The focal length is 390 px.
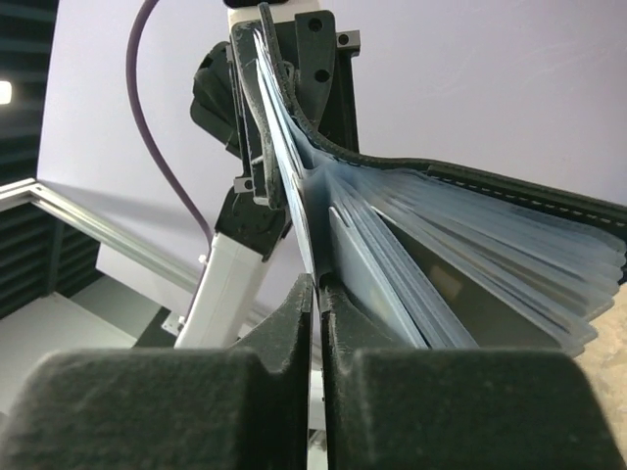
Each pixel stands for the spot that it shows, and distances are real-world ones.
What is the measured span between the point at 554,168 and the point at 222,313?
0.509 metres

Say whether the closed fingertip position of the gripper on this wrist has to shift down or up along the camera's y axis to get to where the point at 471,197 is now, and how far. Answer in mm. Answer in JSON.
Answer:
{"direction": "up", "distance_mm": 28}

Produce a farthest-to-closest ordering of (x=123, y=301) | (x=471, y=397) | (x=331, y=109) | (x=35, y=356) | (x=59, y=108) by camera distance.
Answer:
(x=123, y=301)
(x=35, y=356)
(x=59, y=108)
(x=331, y=109)
(x=471, y=397)

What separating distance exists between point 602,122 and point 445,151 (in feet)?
0.684

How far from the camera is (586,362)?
1.485 ft

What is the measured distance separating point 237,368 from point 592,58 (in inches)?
25.19

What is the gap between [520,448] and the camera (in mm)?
30

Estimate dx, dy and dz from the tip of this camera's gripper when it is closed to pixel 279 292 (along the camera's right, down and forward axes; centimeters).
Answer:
(-7.9, 8.7, 61.3)

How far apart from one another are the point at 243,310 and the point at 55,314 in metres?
3.420

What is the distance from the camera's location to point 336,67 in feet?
0.718

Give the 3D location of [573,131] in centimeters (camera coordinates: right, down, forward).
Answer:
(35.7, -15.3, 53.6)

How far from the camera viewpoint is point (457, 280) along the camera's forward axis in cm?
11.2

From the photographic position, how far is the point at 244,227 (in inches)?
13.22

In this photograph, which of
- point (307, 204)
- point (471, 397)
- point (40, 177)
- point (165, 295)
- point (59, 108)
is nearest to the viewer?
point (471, 397)

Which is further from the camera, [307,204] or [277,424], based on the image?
[307,204]

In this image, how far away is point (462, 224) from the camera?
0.110m

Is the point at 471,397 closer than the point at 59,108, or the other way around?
the point at 471,397

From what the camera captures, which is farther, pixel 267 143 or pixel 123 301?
pixel 123 301

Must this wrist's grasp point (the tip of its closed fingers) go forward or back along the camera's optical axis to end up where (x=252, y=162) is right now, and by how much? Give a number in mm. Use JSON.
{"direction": "forward", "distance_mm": 80}

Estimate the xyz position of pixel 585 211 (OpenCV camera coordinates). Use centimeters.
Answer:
(6.8, -0.8, 9.8)

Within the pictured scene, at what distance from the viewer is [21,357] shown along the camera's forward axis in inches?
108.48

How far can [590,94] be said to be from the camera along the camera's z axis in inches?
20.22

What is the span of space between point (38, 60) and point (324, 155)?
2705 millimetres

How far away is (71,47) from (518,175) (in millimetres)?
763

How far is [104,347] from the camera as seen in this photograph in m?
2.977

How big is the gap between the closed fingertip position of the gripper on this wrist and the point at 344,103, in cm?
12.8

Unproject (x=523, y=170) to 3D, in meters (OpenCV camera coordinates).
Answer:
(0.306, -0.104, 0.573)
